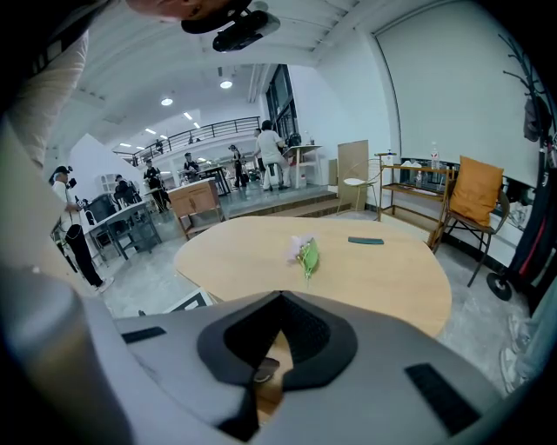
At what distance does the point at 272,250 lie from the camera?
42.5 cm

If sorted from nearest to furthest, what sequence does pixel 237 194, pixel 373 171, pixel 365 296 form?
pixel 365 296
pixel 373 171
pixel 237 194

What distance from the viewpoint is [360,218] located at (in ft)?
5.011

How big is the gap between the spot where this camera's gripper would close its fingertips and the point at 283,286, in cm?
19.9

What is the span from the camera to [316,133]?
2.312 meters

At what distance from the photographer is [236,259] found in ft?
1.343

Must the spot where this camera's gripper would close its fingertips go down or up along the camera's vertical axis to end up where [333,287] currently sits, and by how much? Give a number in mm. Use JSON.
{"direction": "down", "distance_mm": 79}

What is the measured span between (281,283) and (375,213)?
6.100ft

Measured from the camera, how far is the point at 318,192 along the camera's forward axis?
2246 millimetres

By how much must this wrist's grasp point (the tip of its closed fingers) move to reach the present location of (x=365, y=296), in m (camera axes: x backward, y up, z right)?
(-0.112, -0.089, 0.177)

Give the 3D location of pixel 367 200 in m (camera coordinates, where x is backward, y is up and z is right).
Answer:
(-1.682, 0.375, 1.250)

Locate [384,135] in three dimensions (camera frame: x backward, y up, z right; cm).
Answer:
(-111.5, 106.7, 120.5)

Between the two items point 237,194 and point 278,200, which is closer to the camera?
point 278,200

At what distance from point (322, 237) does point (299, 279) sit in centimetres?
20.0

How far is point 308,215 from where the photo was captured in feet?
5.607

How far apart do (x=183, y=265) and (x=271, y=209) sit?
5.033 ft

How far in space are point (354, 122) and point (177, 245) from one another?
10.251 ft

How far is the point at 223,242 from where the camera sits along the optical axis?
53.0 centimetres

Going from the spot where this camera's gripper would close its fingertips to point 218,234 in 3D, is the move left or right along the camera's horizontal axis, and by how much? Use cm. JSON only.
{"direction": "left", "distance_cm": 31.0}

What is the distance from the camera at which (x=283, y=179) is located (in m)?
2.734

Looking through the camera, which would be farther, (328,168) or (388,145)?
(328,168)

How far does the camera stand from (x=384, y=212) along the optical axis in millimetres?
1232

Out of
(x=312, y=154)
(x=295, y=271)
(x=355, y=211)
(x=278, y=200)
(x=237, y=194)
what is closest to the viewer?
(x=295, y=271)

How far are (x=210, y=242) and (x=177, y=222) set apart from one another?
75.39 inches

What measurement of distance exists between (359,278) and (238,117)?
6093 millimetres

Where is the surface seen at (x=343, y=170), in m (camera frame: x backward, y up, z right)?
(-1.925, 0.902, 1.010)

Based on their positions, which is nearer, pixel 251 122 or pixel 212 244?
pixel 212 244
